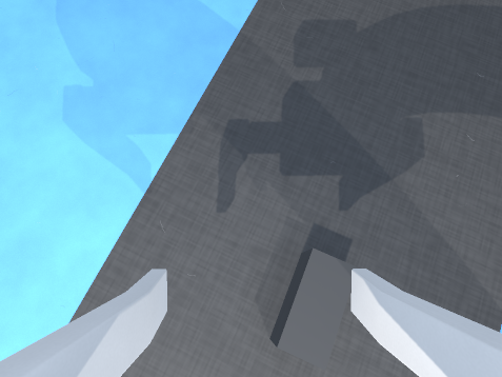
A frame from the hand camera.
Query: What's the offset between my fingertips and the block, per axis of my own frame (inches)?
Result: 1.6 in right, 1.3 in down and 2.4 in forward
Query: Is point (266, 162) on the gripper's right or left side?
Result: right
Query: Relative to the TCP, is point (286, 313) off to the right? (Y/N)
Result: Y
